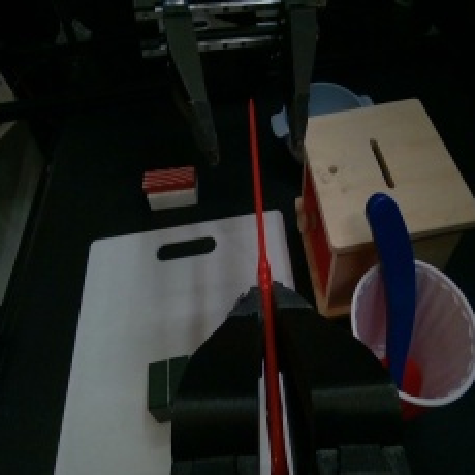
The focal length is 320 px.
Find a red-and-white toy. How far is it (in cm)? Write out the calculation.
Pixel: (172, 191)
Edges: (143, 191), (196, 185)
Size in the image = √((196 - 143)² + (191 - 185)²) = 53 px
Real size ≈ 7.7 cm
Distance from the camera = focal length × real size / size in the image = 320 × 7.7 / 53 = 46.5 cm
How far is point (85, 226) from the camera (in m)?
0.475
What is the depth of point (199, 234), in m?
0.455
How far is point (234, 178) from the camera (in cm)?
50.5
